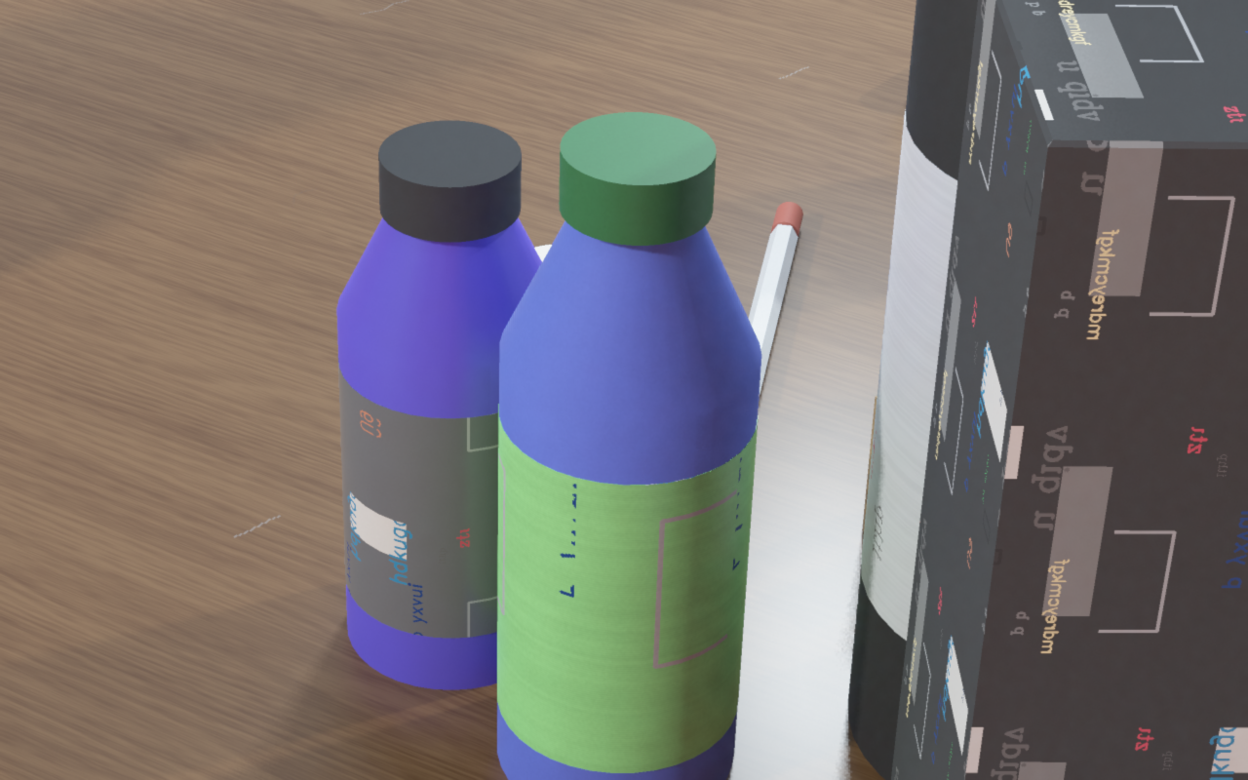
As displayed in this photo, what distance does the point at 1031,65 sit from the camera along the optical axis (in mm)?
423

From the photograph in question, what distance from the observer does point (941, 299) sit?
518mm

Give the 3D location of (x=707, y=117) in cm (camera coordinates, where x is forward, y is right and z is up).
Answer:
(85.0, 2.7, 8.7)

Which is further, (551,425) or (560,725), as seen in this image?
(560,725)

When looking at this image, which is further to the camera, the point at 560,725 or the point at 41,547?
the point at 41,547

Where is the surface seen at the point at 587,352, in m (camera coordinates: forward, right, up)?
(0.514, -0.007, 0.007)

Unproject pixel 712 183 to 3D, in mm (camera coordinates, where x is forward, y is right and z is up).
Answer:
(511, 17, 40)

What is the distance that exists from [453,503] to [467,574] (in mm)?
20

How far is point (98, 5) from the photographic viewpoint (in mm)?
907

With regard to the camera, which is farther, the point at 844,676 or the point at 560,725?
the point at 844,676

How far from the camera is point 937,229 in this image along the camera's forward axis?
0.513 meters

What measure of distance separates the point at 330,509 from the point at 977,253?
0.250 metres

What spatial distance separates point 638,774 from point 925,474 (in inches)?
3.85

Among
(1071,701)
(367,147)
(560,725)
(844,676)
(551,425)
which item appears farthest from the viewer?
(367,147)

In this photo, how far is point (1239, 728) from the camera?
466 millimetres

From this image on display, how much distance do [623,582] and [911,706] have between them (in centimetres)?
6.2

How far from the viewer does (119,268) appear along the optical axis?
0.761m

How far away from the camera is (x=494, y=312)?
56.2cm

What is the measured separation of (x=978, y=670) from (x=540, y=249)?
306 millimetres

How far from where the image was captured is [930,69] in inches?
19.80

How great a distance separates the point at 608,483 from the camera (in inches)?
20.58

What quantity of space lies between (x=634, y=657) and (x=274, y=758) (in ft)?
0.303

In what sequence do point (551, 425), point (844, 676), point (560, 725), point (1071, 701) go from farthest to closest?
point (844, 676) > point (560, 725) > point (551, 425) > point (1071, 701)
